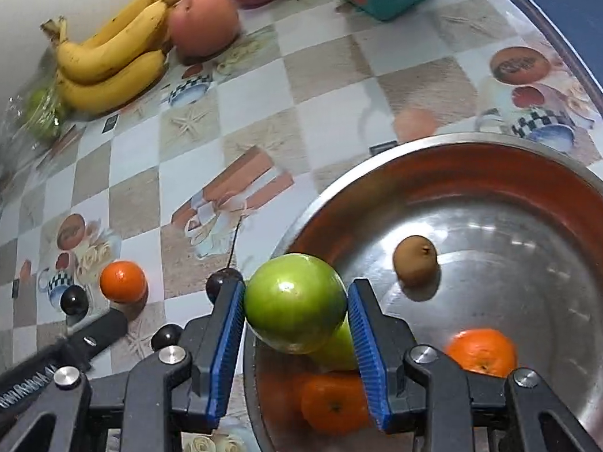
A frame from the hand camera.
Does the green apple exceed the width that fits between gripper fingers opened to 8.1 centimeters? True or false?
False
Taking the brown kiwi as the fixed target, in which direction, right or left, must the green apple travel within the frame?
Right
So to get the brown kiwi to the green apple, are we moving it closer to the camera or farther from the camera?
Closer
